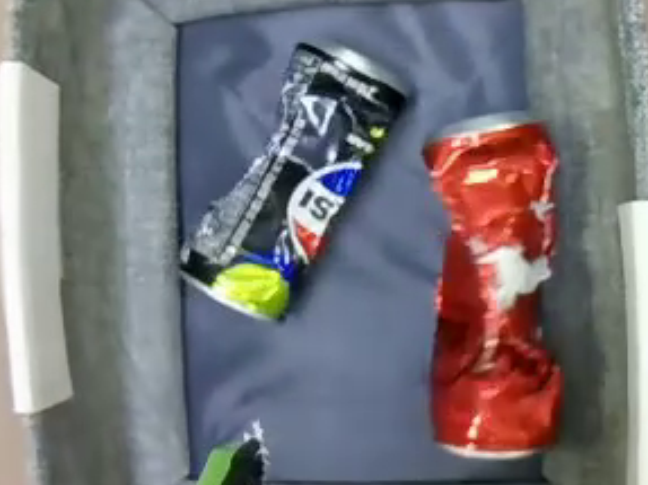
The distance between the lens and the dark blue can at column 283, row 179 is 32.8 cm.
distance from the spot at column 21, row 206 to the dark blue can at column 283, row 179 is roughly 10.4 cm
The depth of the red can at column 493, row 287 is 30.3 cm.
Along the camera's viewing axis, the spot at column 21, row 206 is 28.5 cm out.
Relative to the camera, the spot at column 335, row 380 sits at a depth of 35.9 cm.
